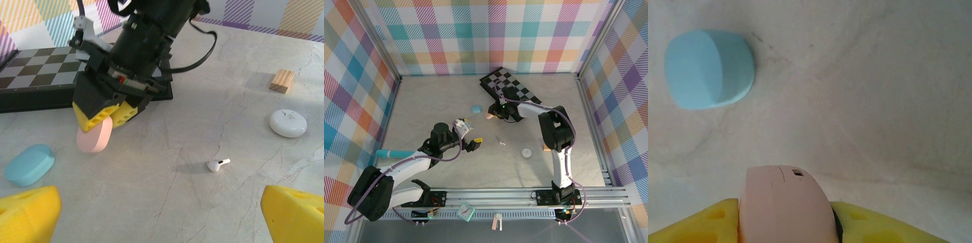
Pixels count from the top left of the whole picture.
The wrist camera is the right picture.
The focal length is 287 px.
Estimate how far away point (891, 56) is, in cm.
10.2
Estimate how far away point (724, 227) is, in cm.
7.2
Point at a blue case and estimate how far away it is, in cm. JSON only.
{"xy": [709, 69], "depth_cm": 13.8}
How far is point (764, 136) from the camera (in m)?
0.15
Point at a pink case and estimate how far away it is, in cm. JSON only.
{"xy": [788, 225], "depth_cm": 7.0}
